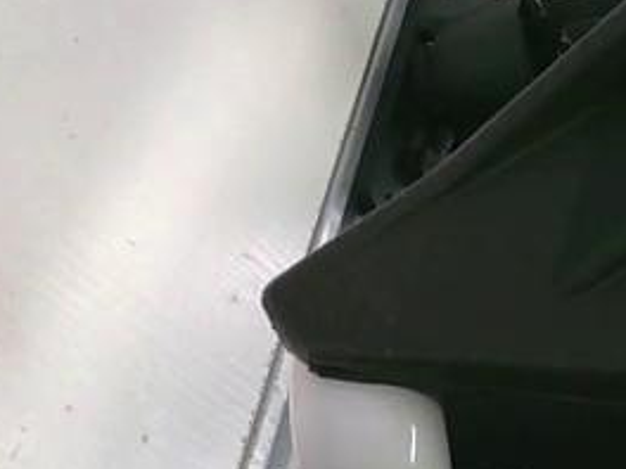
Question: Which is nearer in depth, the spot at pixel (254,230) or the spot at pixel (572,162)?
Answer: The spot at pixel (572,162)

